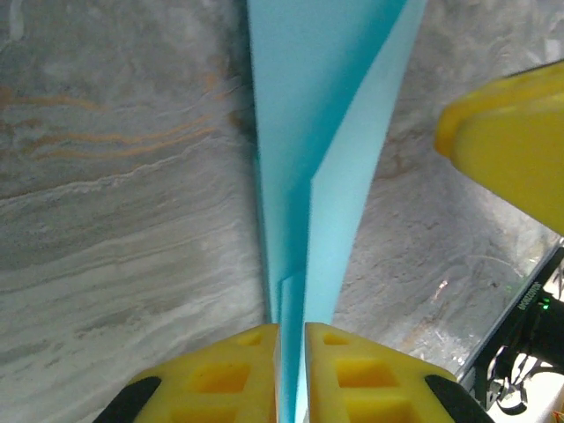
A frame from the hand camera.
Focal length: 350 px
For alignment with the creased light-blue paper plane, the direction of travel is right.
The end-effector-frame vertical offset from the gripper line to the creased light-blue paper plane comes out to 69 millimetres up.
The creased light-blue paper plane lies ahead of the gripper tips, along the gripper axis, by 56 millimetres.
